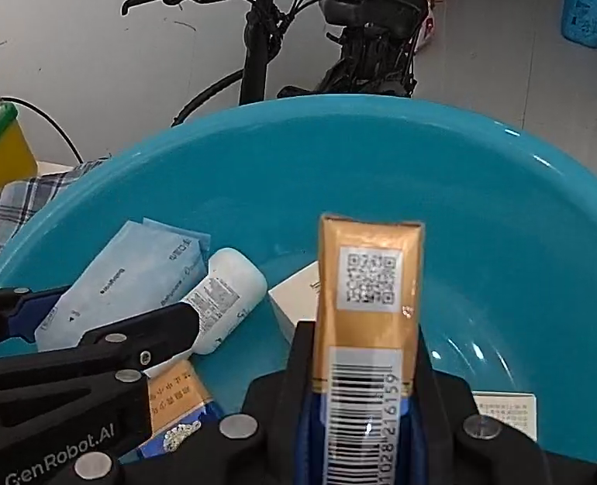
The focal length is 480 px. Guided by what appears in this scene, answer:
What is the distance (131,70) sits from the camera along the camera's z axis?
3.188 feet

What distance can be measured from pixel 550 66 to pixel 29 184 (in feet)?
6.985

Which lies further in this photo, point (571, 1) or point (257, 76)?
point (571, 1)

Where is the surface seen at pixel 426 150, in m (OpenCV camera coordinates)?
(0.071, -0.052, 0.258)

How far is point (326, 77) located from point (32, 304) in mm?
952

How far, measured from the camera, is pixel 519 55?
1925 mm

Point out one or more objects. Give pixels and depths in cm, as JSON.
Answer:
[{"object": "stiff gold carton", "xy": [361, 393], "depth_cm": 8.4}]

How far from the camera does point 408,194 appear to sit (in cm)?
27.4

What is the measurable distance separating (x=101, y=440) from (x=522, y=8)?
114.73 inches

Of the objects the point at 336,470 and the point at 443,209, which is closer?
the point at 336,470

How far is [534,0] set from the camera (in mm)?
2359

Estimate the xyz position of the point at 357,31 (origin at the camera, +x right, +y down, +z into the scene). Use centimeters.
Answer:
(12.9, -49.0, 102.7)

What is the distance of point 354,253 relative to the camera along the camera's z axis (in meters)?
0.090

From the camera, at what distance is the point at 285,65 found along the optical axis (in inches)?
61.14

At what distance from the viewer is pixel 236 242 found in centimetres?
31.4

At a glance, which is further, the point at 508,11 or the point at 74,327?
the point at 508,11

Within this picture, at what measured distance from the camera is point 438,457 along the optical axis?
71mm
